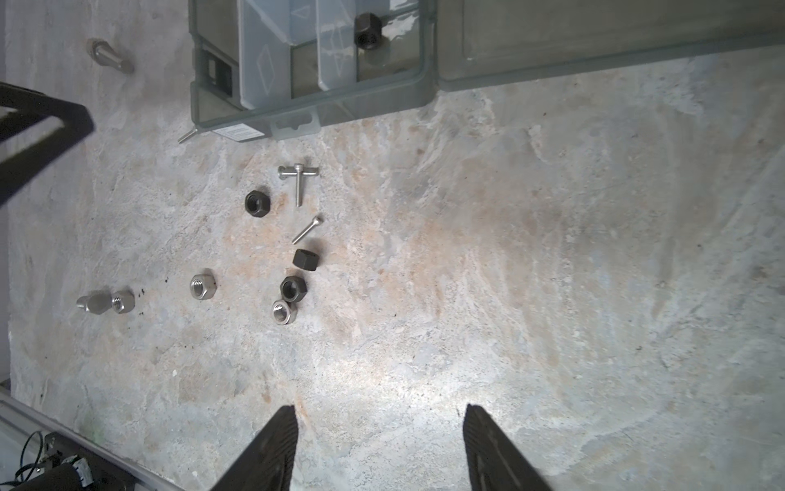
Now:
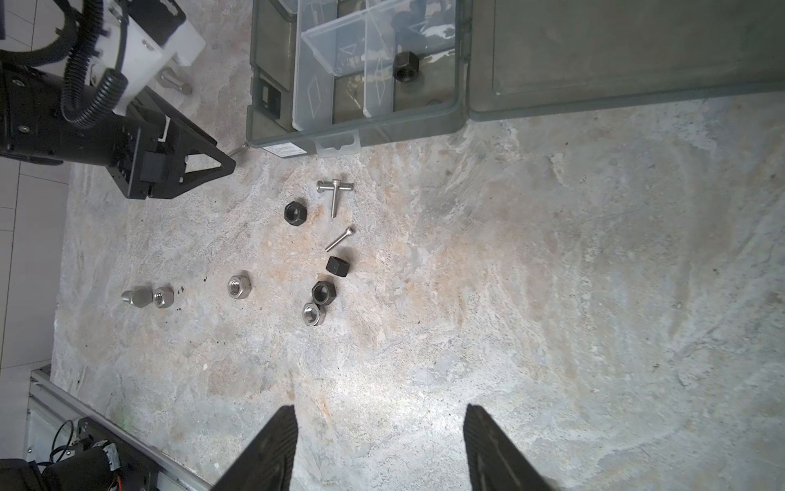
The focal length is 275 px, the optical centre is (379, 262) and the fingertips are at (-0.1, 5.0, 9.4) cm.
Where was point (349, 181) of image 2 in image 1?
[314, 165]
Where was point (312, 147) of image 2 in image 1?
[267, 128]
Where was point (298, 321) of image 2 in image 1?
[269, 320]
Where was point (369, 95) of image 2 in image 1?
[326, 66]
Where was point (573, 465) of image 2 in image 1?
[557, 453]
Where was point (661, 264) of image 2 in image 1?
[644, 242]
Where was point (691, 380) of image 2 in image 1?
[674, 361]
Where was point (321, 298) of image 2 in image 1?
[291, 295]
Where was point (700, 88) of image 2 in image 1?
[687, 45]
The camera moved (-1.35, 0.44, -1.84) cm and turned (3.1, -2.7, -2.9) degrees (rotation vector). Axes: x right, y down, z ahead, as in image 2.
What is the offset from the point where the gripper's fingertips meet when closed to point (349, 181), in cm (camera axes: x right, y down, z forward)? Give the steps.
Same point in image 1: (314, 165)
Lens distortion: small
Corrected for the turn = (314, 165) rotated by (-3.1, 2.7, 2.9) degrees = (333, 180)
Parallax in x = 333 - 349 = -16 px
Pixels from centre = 333 - 379 = -46 px
Depth = (focal length * move right - pixels from centre * move ahead) / parallax = (275 * (-1.35) - (-46) * (-1.84)) / (-16) = (-371.25 - 84.64) / (-16) = -455.89 / (-16) = 28.5 cm
Right of the camera ~ -3.1 cm
Down from the camera ~ -7.9 cm
From the fingertips = (right, down, depth) - fingertips = (-3.1, -7.9, 28.5) - (-0.1, 5.0, 9.4) = (-3.0, -12.9, 19.1) cm
Is that point where the fingertips would close? no
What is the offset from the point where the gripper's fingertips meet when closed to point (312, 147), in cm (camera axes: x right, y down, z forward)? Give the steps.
Same point in image 1: (267, 128)
Lens distortion: small
Corrected for the turn = (267, 128) rotated by (-3.1, 2.7, 2.9) degrees = (291, 143)
Parallax in x = 291 - 312 = -21 px
Pixels from centre = 291 - 379 = -88 px
Depth = (focal length * move right - pixels from centre * move ahead) / parallax = (275 * (-1.35) - (-88) * (-1.84)) / (-21) = (-371.25 - 161.92) / (-21) = -533.17 / (-21) = 25.4 cm
Right of the camera ~ -6.2 cm
Down from the camera ~ -9.9 cm
From the fingertips = (right, down, depth) - fingertips = (-6.2, -9.9, 25.4) - (-0.1, 5.0, 9.4) = (-6.1, -14.9, 16.0) cm
Is that point where the fingertips would close? no
